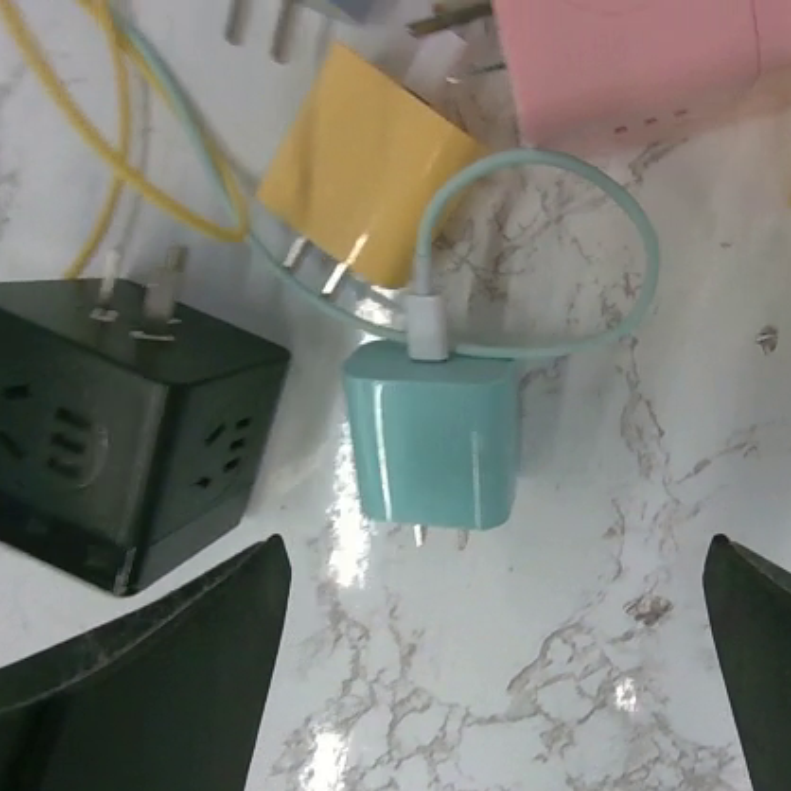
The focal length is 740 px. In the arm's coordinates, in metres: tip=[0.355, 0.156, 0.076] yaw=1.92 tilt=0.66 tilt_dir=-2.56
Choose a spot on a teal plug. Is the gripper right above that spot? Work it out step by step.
Teal plug: pixel (434, 424)
Spot straight below the gripper: (536, 475)
Gap right in the picture ≈ -0.020 m
Gap up in the picture ≈ 0.020 m
Picture right, in the arm's axes = (cos(yaw), sin(yaw)) = (cos(1.92), sin(1.92)) = (-0.342, 0.940)
Picture up, in the arm's axes = (-sin(yaw), cos(yaw)) = (-0.940, -0.342)
Move = gap right × picture right + gap up × picture up = -0.020 × (-0.342, 0.940) + 0.020 × (-0.940, -0.342) = (-0.012, -0.026) m
New position = tip + move = (0.355, 0.156) + (-0.012, -0.026) = (0.343, 0.130) m
Distance to move = √((-0.012)² + (-0.026)²) = 0.029 m
Lined up (within 0.02 m)? 0.029 ≥ 0.02, so no
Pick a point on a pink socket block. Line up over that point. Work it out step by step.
Pink socket block: pixel (606, 74)
Spot straight below the gripper: (536, 475)
Gap right in the picture ≈ 0.021 m
Gap up in the picture ≈ 0.089 m
Picture right, in the arm's axes = (cos(yaw), sin(yaw)) = (cos(1.92), sin(1.92)) = (-0.342, 0.940)
Picture up, in the arm's axes = (-sin(yaw), cos(yaw)) = (-0.940, -0.342)
Move = gap right × picture right + gap up × picture up = 0.021 × (-0.342, 0.940) + 0.089 × (-0.940, -0.342) = (-0.091, -0.011) m
New position = tip + move = (0.355, 0.156) + (-0.091, -0.011) = (0.264, 0.145) m
Distance to move = √((-0.091)² + (-0.011)²) = 0.092 m
Lined up before moving (within 0.02 m)? 0.092 ≥ 0.02, so no
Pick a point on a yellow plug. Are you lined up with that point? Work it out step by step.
Yellow plug: pixel (366, 156)
Spot straight below the gripper: (536, 475)
Gap right in the picture ≈ -0.036 m
Gap up in the picture ≈ 0.083 m
Picture right, in the arm's axes = (cos(yaw), sin(yaw)) = (cos(1.92), sin(1.92)) = (-0.342, 0.940)
Picture up, in the arm's axes = (-sin(yaw), cos(yaw)) = (-0.940, -0.342)
Move = gap right × picture right + gap up × picture up = -0.036 × (-0.342, 0.940) + 0.083 × (-0.940, -0.342) = (-0.066, -0.062) m
New position = tip + move = (0.355, 0.156) + (-0.066, -0.062) = (0.289, 0.094) m
Distance to move = √((-0.066)² + (-0.062)²) = 0.091 m
Lined up (within 0.02 m)? 0.091 ≥ 0.02, so no
